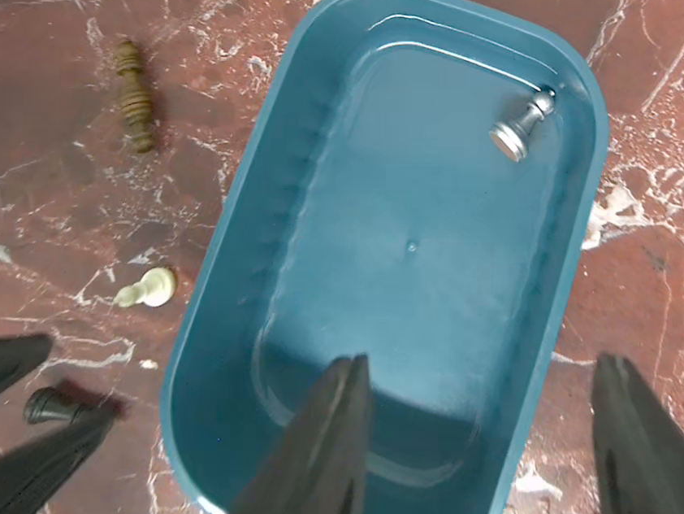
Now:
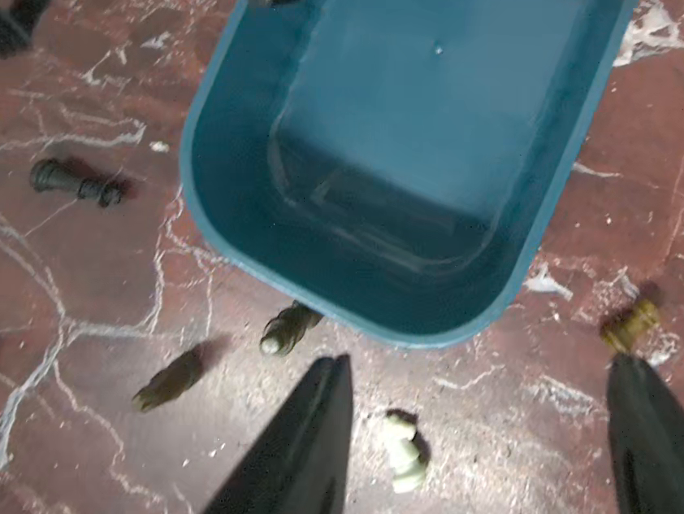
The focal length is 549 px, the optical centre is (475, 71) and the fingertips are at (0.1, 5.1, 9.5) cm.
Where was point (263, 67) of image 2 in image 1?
[243, 285]
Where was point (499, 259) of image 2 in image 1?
[486, 464]
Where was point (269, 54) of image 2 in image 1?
[248, 271]
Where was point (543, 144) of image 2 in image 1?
[519, 340]
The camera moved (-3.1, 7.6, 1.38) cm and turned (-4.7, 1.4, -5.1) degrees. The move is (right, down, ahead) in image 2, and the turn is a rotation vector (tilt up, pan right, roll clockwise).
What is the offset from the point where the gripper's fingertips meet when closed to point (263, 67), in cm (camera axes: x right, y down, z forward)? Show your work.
Same point in image 1: (243, 285)
Lens distortion: small, but non-square pixels can throw off triangulation
Depth ≈ 28.7 cm
Right of the camera = (x − centre x) × depth / focal length = (263 − 475) × 28.7 / 549 = -11.1 cm
Down from the camera = (y − centre y) × depth / focal length = (67 − 71) × 28.7 / 549 = -0.2 cm
Offset = (right, down, depth) − fingertips = (-11.1, -0.2, 28.7) − (0.1, 5.1, 9.5) = (-11.2, -5.3, 19.2) cm
Would closing now pinch that exact spot? no
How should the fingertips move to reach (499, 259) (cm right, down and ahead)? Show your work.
Same point in image 1: (486, 464)
Lens distortion: small, but non-square pixels can throw off triangulation
Depth ≈ 28.0 cm
Right of the camera ≈ 1.2 cm
Down from the camera ≈ 8.9 cm
Offset = (right, down, depth) − fingertips = (1.2, 8.9, 28.0) − (0.1, 5.1, 9.5) = (1.1, 3.8, 18.5) cm
Would closing now pinch that exact spot? no
